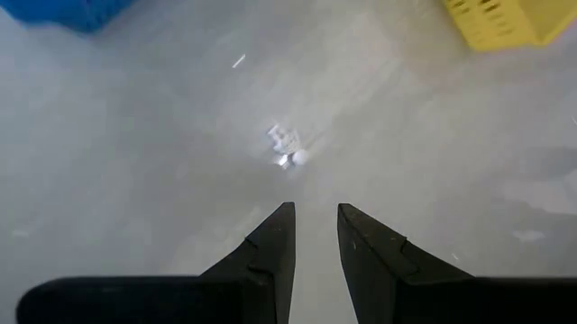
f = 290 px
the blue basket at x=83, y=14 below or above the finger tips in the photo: Above.
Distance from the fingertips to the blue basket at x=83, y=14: 15.7 centimetres.
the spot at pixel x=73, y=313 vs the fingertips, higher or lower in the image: Lower.
